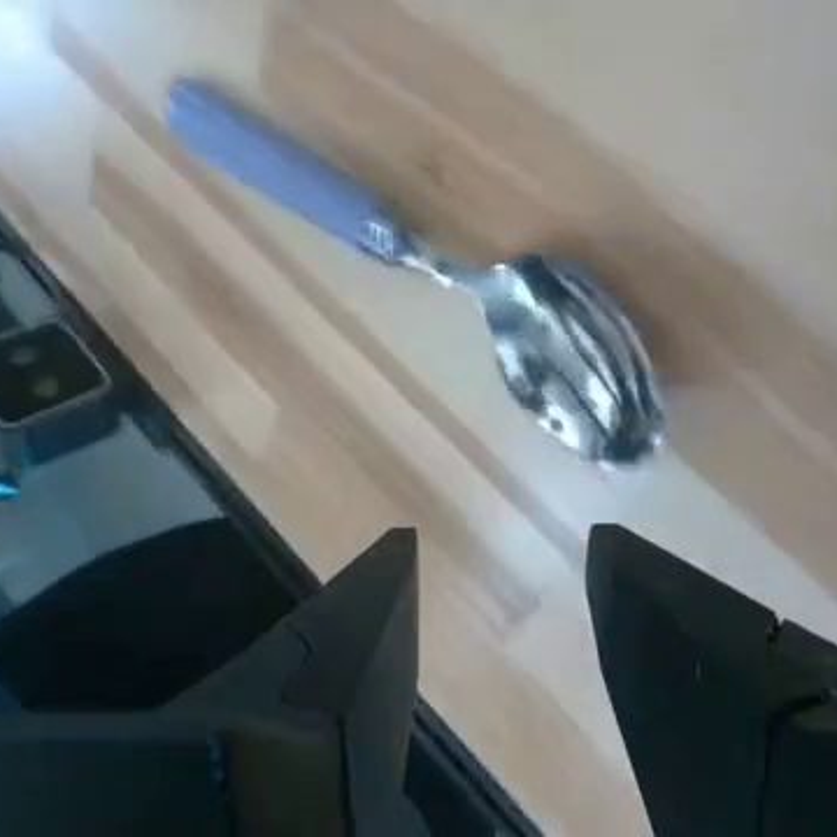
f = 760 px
Aligning the TCP with the spoon requires a shift to the right.
Seen from the wrist camera, the lavender handle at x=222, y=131 is offset from the fingertips by 0.07 meters to the left.
In the gripper's forward direction, the gap from the tips to the spoon measures 0.04 meters.
The approach depth from the fingertips to the lavender handle is about 0.12 meters.
